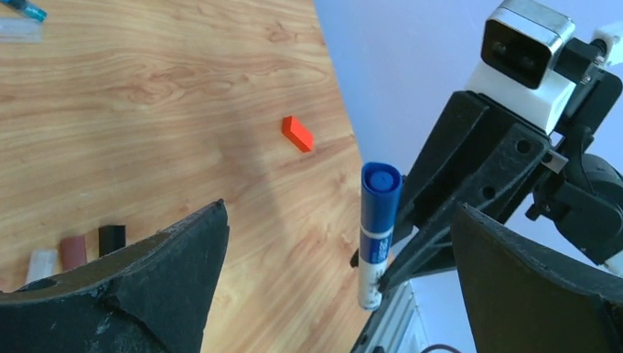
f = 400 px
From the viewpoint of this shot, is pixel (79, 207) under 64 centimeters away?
yep
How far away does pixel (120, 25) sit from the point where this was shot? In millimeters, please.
326 millimeters
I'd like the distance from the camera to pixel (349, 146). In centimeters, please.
66.5 centimeters
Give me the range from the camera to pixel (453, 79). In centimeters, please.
65.3 centimeters
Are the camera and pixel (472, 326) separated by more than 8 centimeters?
yep
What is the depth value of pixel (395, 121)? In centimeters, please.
71.2 centimeters
